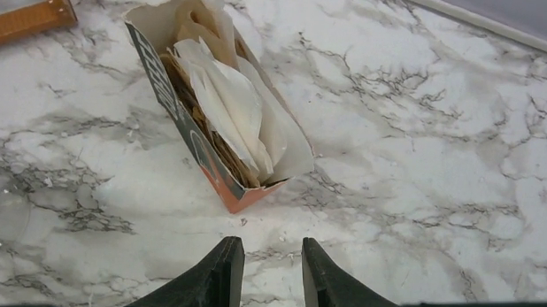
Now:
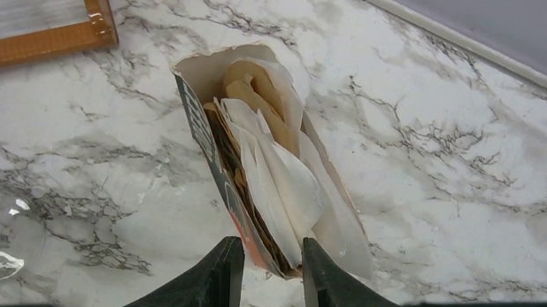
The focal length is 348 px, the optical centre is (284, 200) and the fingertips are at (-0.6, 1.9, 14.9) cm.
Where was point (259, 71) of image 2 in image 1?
[196, 2]
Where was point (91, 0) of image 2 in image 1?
out of view
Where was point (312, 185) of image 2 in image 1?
[249, 88]
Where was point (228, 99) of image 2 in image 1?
[178, 42]
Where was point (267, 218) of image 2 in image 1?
[221, 128]
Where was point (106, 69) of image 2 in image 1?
[69, 47]
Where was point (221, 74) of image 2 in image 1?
[173, 29]
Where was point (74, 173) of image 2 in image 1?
[50, 147]
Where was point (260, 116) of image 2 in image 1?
[202, 42]
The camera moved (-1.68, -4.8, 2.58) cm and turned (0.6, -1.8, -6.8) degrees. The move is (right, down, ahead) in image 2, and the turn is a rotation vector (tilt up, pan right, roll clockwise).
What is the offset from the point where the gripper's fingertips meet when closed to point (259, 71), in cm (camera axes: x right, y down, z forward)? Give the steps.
In image 1: (196, 2)
Lens distortion: small
With the camera's turn undone = (196, 2) rotated by (-0.6, 1.8, 6.8) degrees = (231, 0)
Shift in y = 0 - 71 = -71 px
Pixels from centre = 0 - 200 = -200 px
Depth = (focal length × move down - pixels from centre × move ahead) / shift = (348 × (-4.8) - (-200) × 2.58) / (-71) = (-1670.4 - (-516)) / (-71) = -1154.4 / (-71) = 16.3 cm
Right of the camera = (x - centre x) × depth / focal length = (259 - 284) × 16.3 / 348 = -1.2 cm
Down from the camera = (y - centre y) × depth / focal length = (71 - 200) × 16.3 / 348 = -6.0 cm
From the fingertips = (right, down, depth) - fingertips = (-1.2, -6.0, 16.3) - (-0.6, 1.9, 14.9) = (-0.6, -7.9, 1.4) cm
Between the fingers? no
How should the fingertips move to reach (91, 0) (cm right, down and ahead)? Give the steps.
In image 1: out of view, so can't triangulate
Estimated depth ≈ 27.8 cm
Right of the camera ≈ -15.6 cm
Down from the camera ≈ -16.3 cm
From the fingertips = (right, down, depth) - fingertips = (-15.6, -16.3, 27.8) - (-0.6, 1.9, 14.9) = (-15.0, -18.2, 12.9) cm
Between the fingers? no
